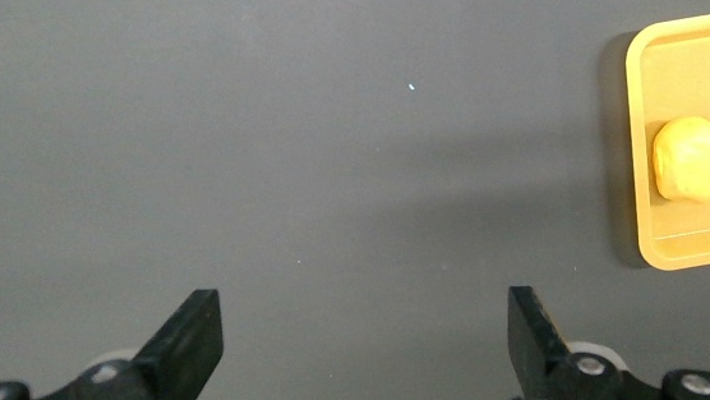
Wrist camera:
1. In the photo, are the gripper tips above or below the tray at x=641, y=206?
below
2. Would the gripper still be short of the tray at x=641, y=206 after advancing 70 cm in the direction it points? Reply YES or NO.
NO
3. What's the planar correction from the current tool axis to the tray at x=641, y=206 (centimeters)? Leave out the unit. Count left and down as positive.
-26.8, 4.6
